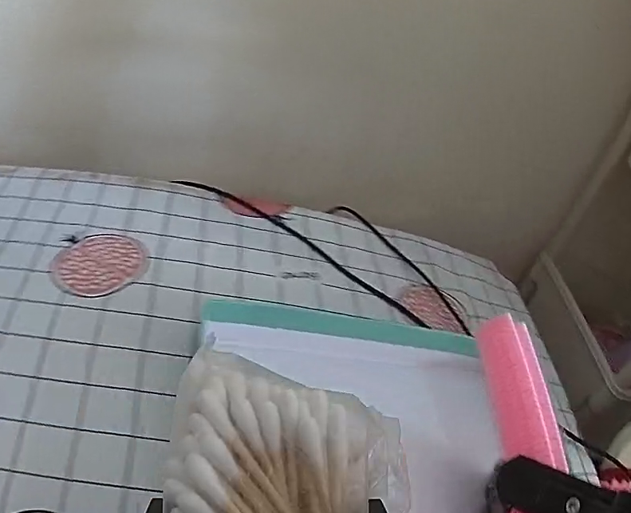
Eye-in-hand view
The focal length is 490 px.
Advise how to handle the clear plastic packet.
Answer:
Grip it gently to avoid tearing
Camera distance of pixel column 197, row 222? Reply in plain English.
Answer:
Roughly 0.386 m.
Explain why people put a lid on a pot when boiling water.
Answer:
A lid traps heat so the water boils faster.
Given pixel column 586, row 30 and the spot at column 516, row 397, return the one closer to the camera. Reply in plain English.
Answer:
The spot at column 516, row 397 is in front.
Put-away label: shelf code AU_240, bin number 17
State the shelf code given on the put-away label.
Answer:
AU_240
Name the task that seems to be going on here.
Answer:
Moving a bag of cotton swabs
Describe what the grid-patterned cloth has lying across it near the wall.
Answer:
Black cables are lying on the grid-patterned cloth near the wall.
